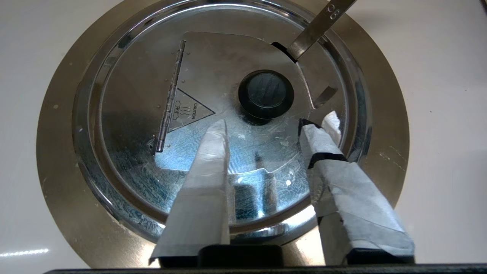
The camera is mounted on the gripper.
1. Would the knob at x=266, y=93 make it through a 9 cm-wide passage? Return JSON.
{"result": true}
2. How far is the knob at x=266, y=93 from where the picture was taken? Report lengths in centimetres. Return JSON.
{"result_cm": 19.5}
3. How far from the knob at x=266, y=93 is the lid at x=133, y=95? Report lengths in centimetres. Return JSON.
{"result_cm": 10.8}
